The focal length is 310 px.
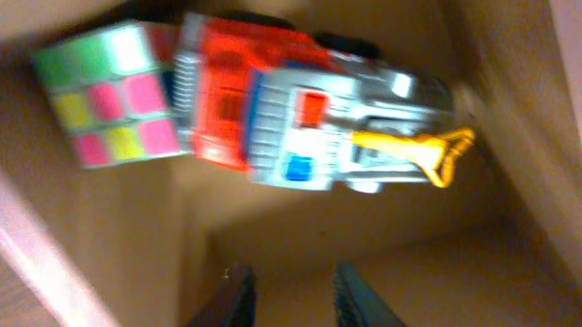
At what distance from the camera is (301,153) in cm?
9.2

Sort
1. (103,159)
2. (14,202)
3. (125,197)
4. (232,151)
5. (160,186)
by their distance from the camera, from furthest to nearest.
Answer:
(160,186), (125,197), (103,159), (14,202), (232,151)

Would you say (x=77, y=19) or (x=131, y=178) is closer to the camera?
(x=77, y=19)

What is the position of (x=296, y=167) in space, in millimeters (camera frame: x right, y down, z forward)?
(2, 1, 93)

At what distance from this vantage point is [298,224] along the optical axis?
203 millimetres

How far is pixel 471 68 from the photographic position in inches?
5.49

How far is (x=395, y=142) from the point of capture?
96mm

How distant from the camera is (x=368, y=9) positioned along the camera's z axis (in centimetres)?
15.1

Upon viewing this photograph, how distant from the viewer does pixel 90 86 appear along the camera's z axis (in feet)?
0.445

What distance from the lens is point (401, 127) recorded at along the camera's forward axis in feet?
0.328

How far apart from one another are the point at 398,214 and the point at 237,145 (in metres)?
0.125

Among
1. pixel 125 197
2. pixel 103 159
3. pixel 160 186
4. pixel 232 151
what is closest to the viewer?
pixel 232 151

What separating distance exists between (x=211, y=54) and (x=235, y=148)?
0.096ft

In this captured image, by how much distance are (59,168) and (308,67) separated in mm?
124

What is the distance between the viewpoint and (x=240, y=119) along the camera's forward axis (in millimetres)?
95

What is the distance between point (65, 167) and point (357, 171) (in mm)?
132

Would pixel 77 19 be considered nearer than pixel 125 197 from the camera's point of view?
Yes

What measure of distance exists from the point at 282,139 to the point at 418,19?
105 millimetres

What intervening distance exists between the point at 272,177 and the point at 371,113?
35mm

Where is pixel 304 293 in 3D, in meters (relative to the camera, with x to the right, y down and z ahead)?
(0.009, 0.088, 0.210)

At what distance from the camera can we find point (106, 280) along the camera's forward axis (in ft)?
0.487

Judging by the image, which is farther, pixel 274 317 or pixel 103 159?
pixel 274 317

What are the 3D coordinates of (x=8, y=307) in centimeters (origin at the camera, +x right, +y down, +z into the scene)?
(-28.0, 14.3, 31.3)
